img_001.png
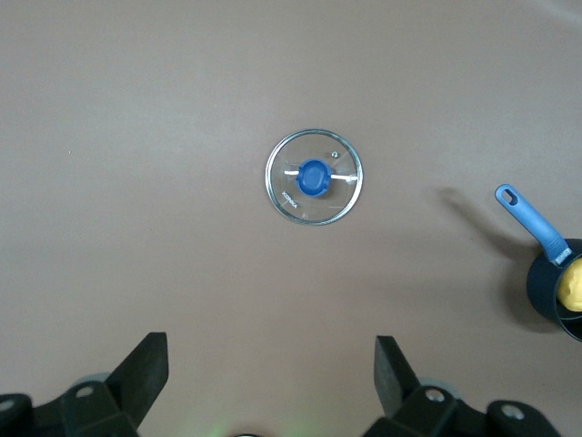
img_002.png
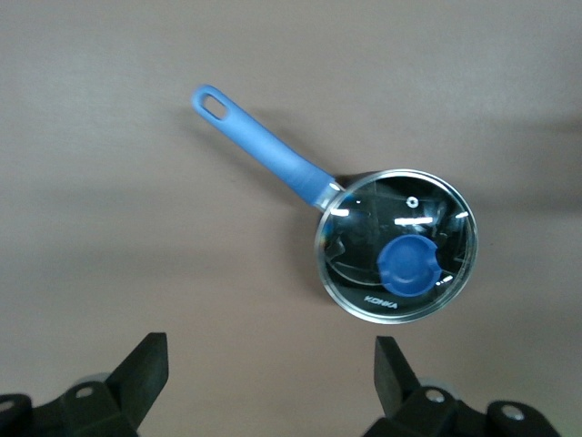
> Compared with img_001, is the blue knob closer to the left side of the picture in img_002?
No
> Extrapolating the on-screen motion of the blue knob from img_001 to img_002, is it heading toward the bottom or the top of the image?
The bottom
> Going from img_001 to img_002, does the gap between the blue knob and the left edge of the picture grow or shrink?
Grow
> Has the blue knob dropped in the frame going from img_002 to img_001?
No
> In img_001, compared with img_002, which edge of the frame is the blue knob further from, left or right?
Right
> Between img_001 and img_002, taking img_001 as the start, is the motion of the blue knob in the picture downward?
Yes
